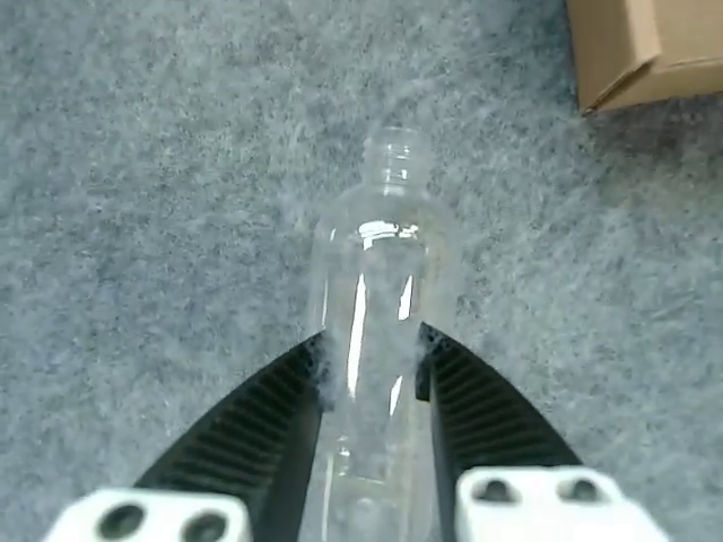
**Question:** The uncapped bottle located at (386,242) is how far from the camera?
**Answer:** 0.154m.

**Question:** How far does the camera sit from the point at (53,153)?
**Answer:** 0.173m.

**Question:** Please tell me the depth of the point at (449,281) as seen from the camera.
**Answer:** 0.159m.

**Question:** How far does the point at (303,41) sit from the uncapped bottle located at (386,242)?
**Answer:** 0.068m.

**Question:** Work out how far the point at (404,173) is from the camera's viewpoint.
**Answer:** 0.158m.

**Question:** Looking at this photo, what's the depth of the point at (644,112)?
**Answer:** 0.149m.

